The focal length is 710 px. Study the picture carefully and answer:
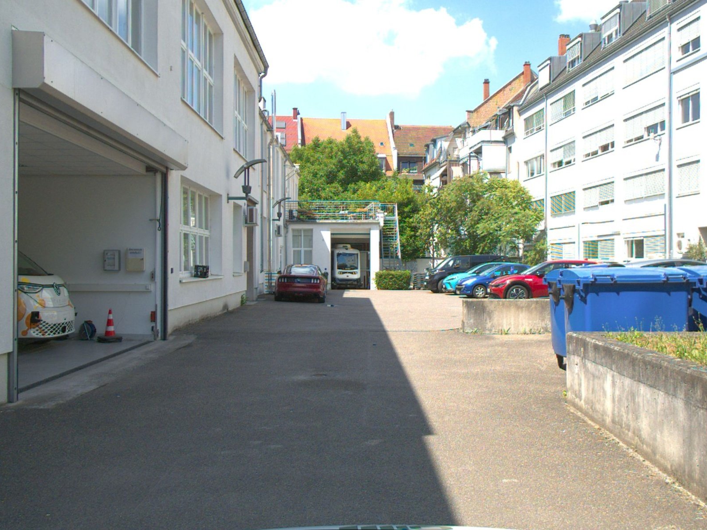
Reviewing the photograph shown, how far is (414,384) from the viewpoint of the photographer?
8713 mm

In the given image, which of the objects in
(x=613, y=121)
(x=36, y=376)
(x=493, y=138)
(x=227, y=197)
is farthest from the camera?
(x=493, y=138)

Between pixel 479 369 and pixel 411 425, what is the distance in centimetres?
364

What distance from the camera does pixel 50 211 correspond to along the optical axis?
1376cm

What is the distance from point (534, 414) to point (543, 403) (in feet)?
1.40

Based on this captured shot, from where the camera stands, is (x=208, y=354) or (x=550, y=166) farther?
(x=550, y=166)

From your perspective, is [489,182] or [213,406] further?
[489,182]

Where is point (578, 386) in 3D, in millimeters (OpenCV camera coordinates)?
(2196, 1125, 6948)

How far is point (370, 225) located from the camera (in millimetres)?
43277

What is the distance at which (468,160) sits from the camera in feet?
215

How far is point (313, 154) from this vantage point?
74.5 meters

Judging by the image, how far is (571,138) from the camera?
4560cm

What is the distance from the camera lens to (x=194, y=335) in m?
14.2

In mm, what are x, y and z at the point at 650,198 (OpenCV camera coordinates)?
(15137, -3200, 36258)

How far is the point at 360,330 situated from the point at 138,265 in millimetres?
4550

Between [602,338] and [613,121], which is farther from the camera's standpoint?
[613,121]

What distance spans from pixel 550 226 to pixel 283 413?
44773 mm

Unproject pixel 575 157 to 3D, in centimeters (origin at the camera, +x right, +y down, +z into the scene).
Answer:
(1402, -643, 4483)

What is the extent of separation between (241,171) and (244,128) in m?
5.51

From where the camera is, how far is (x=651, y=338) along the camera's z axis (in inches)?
235

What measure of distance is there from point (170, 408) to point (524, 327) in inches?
345

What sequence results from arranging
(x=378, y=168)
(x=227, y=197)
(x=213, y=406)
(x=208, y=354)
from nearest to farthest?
(x=213, y=406), (x=208, y=354), (x=227, y=197), (x=378, y=168)

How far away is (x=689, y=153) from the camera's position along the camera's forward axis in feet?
107
